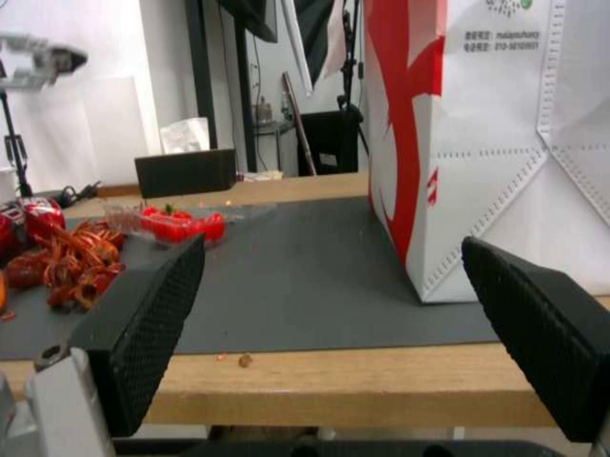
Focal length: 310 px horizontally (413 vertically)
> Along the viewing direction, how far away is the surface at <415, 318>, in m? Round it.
Looks like 0.24 meters.
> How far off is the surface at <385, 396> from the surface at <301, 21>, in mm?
Just about 1304 millimeters.
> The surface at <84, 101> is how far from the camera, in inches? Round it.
It's about 34 inches away.
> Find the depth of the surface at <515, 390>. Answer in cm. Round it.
Somewhere near 17 centimeters.
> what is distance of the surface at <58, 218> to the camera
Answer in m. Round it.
Estimated at 0.47 meters.
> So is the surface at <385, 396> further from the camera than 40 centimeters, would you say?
No
